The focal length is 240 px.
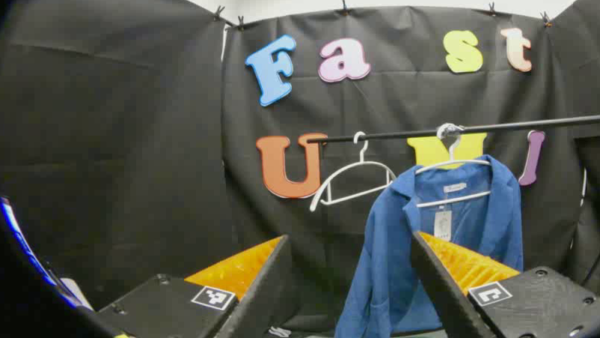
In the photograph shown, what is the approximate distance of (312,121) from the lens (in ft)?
3.175

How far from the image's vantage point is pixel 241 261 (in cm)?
12.6

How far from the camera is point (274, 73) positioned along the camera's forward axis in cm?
97.6

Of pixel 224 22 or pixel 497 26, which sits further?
pixel 224 22

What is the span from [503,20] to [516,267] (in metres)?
1.161

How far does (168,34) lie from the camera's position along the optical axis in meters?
0.757

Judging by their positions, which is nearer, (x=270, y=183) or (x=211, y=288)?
(x=211, y=288)

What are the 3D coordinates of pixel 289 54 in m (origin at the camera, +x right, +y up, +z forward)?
(-0.068, 0.569, 0.955)

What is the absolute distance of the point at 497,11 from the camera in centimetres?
57.4

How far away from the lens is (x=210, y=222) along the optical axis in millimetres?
965

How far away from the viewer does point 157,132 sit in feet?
2.595

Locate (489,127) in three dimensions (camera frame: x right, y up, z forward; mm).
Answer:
(374, 80, 360)

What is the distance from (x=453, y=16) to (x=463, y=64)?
0.945 feet

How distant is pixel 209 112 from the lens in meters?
0.987

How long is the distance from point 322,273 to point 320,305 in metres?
0.250

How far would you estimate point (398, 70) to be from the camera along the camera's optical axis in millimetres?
829

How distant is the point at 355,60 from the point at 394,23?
27.5cm

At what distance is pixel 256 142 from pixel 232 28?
697mm

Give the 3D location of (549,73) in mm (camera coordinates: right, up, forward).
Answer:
(1074, 429, 523)

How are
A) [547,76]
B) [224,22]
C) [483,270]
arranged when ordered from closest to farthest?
[483,270] < [547,76] < [224,22]

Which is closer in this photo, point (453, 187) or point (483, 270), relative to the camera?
point (483, 270)

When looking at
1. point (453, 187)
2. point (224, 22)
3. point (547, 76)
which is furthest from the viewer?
point (224, 22)

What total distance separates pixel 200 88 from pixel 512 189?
45.53 inches
